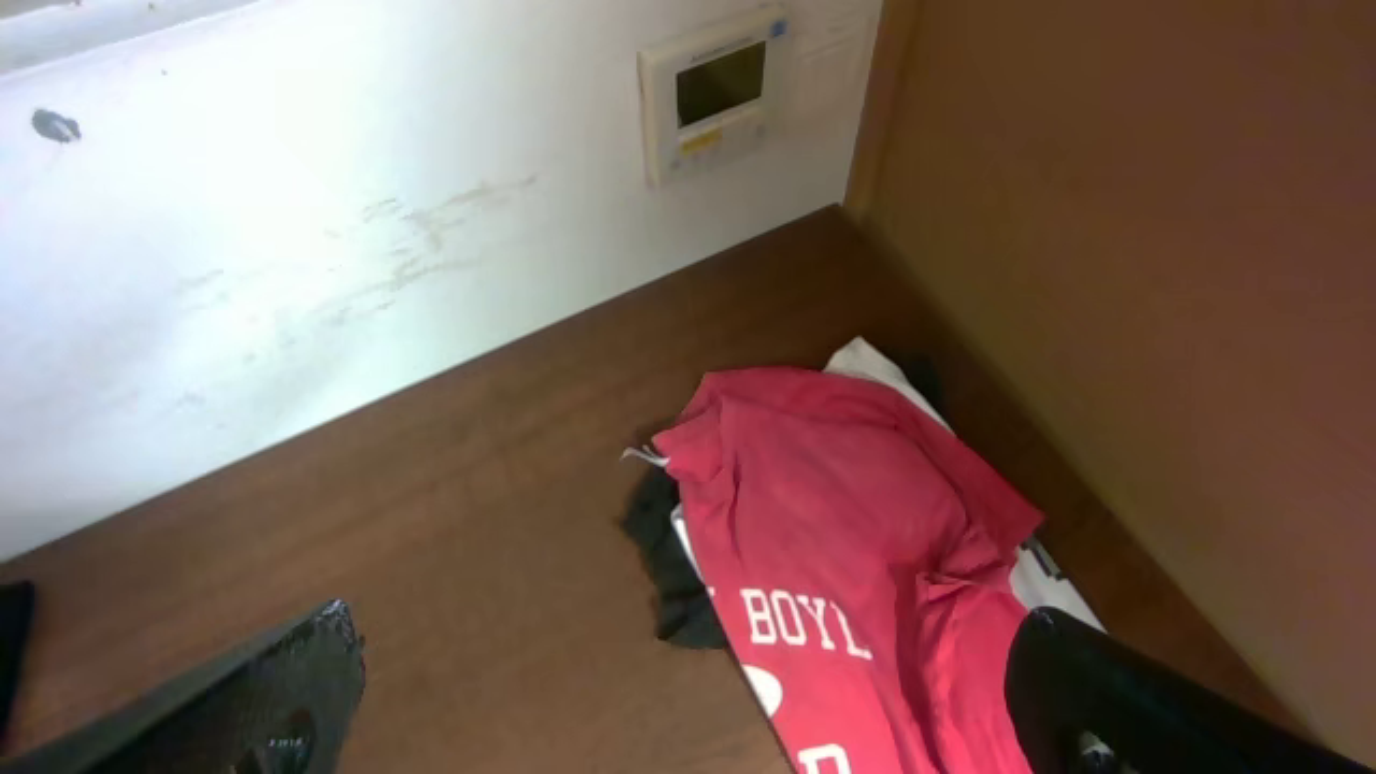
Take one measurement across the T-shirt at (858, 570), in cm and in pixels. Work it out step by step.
True size ≈ 23.7 cm
Edge pixels: (701, 570), (1007, 570)
Size in pixels = 1007 - 701 = 306 px
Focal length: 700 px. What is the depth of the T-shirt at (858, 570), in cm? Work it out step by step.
Depth = focal length × true size / size in pixels = 700 × 23.7 / 306 = 54.2 cm
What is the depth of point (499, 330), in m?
0.677
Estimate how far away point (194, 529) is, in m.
0.603
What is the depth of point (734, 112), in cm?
59.2
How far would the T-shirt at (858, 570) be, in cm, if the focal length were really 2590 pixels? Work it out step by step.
Depth = focal length × true size / size in pixels = 2590 × 23.7 / 306 = 200.6 cm
